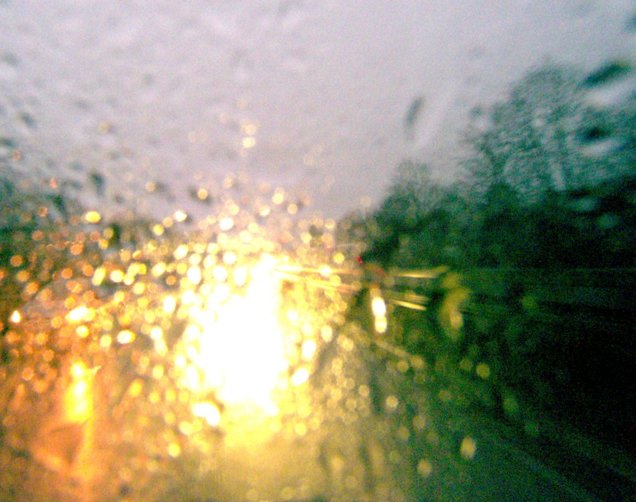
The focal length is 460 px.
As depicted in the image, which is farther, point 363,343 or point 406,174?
point 406,174

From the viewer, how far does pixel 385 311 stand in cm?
1415

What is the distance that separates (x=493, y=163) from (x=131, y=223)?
2055 inches

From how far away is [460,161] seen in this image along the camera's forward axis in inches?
1790

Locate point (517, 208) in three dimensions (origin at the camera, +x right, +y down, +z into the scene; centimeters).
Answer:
(1735, -375, 4639)

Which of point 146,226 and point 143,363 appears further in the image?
point 146,226

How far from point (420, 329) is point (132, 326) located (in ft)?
26.4

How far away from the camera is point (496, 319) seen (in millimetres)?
7087

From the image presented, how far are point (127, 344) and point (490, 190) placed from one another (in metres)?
40.9

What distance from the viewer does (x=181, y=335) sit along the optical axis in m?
11.1

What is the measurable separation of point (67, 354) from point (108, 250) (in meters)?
43.1

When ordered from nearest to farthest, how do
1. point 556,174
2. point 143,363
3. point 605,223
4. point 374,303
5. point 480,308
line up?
1. point 143,363
2. point 480,308
3. point 374,303
4. point 605,223
5. point 556,174

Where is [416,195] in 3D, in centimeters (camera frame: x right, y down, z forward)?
(1181, -696, 6236)

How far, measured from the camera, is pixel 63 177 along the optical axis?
1311 inches

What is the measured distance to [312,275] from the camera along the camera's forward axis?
95.4 feet

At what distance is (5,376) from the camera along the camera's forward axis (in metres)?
6.90

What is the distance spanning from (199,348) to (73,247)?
106ft

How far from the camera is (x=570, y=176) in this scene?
35583 mm

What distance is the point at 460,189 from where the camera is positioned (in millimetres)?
45785

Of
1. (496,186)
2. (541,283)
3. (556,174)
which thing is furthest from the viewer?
(496,186)

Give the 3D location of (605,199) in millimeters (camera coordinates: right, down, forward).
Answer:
(15318, -2727, 29247)

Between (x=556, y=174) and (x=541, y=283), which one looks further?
(x=556, y=174)

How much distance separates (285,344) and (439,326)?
11.1ft
